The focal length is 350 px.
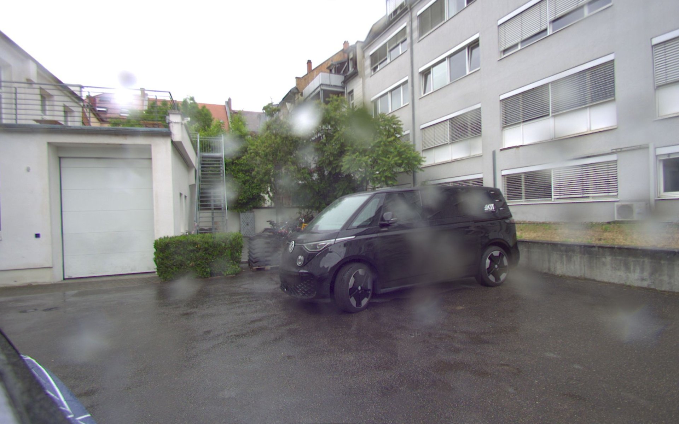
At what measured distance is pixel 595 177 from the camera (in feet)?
38.0

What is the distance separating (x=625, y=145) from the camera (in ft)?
35.2

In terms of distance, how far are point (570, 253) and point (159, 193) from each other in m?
10.2

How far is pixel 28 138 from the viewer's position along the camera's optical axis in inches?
356

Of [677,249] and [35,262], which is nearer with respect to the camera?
[677,249]

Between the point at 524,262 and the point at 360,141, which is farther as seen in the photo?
the point at 360,141

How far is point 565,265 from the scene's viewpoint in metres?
7.08

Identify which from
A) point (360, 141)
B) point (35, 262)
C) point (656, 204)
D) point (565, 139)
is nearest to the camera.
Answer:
point (35, 262)

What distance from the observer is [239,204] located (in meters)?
21.1

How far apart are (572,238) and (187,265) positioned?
848cm

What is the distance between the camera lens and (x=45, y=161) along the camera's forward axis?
9.19 metres

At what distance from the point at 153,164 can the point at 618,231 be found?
12.1 m

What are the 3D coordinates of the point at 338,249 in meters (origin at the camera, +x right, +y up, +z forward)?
(0.06, -0.55, 5.17)

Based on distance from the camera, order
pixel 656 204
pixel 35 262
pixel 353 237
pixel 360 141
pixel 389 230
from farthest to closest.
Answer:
pixel 360 141 > pixel 656 204 > pixel 35 262 > pixel 389 230 > pixel 353 237

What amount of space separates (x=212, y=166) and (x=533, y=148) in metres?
16.4

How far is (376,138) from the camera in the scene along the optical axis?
1800cm

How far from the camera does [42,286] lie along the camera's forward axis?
29.1 feet

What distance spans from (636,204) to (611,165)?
1.53 metres

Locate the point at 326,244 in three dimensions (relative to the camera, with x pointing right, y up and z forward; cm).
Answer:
(-12, -48, 522)

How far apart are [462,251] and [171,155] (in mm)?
8244

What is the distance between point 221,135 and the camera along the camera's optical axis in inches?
878

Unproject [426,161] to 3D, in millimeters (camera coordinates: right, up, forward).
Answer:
(4275, 2225, 16359)

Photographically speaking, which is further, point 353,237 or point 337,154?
point 337,154
